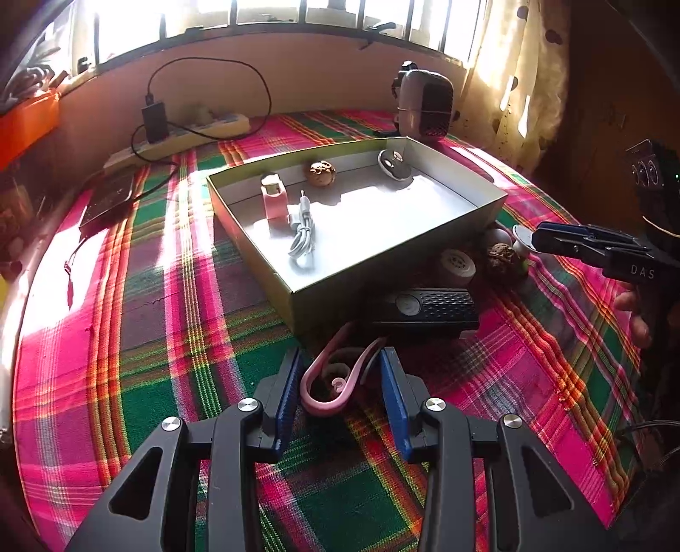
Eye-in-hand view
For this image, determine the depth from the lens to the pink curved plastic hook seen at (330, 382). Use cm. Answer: about 11.8cm
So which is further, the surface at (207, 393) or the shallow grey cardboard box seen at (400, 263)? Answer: the shallow grey cardboard box seen at (400, 263)
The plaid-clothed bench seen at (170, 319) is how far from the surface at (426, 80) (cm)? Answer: about 44.3cm
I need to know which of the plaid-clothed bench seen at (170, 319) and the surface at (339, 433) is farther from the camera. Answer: the plaid-clothed bench seen at (170, 319)
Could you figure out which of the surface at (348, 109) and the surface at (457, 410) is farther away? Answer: the surface at (348, 109)
